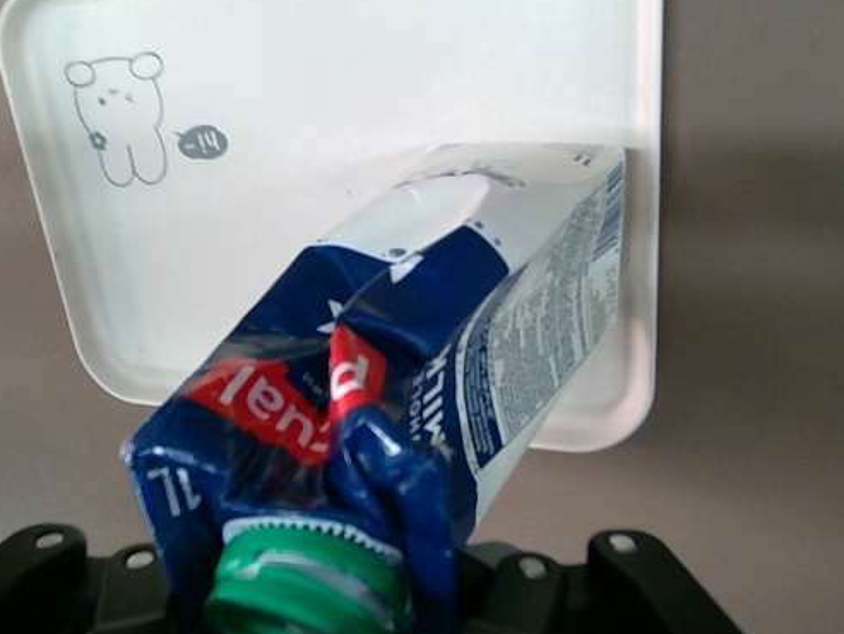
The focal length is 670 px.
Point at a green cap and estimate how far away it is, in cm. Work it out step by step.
Position in the image: (303, 600)
Edge pixels: (209, 599), (406, 599)
Span in the image = 406 - 209 = 197 px
Physical span ≈ 2.7 cm
Distance = focal length × physical span / span in the image = 670 × 2.7 / 197 = 9.2 cm
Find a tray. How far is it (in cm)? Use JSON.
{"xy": [211, 103], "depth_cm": 30.6}
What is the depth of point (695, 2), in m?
0.228
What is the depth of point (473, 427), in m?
0.113
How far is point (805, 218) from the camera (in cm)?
23.7
